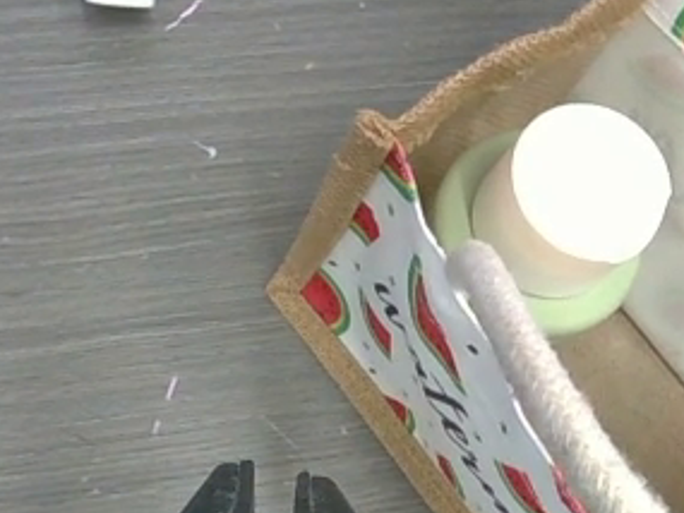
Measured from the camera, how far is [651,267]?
41.1 centimetres

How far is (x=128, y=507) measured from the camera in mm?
361

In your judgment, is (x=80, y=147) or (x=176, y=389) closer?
(x=176, y=389)

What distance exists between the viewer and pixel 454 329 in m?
0.260

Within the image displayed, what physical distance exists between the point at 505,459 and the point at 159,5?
272 mm

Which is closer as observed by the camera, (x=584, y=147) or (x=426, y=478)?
(x=584, y=147)

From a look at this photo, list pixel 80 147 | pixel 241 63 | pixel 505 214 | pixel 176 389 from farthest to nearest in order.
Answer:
pixel 241 63
pixel 80 147
pixel 176 389
pixel 505 214

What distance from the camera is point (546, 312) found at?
285 mm

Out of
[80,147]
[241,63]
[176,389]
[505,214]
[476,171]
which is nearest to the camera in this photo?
[505,214]

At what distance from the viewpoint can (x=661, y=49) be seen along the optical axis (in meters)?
0.338

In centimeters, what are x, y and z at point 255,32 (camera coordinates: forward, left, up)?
(44.5, 4.0, 10.1)

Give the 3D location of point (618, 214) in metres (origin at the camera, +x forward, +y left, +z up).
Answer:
(0.267, -0.076, 0.011)

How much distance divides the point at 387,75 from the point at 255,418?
173 millimetres

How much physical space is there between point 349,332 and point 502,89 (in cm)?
12.1

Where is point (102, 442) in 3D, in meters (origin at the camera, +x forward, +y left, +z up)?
(0.368, 0.097, -0.075)

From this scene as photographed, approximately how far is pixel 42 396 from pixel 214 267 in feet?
0.297

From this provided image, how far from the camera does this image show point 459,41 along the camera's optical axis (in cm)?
46.5

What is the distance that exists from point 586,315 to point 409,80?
0.196m

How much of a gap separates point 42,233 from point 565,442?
0.951ft

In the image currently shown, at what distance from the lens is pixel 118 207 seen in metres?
0.403

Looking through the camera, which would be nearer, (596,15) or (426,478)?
(596,15)

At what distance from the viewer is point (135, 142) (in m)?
0.415

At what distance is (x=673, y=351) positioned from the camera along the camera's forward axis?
42.1 centimetres
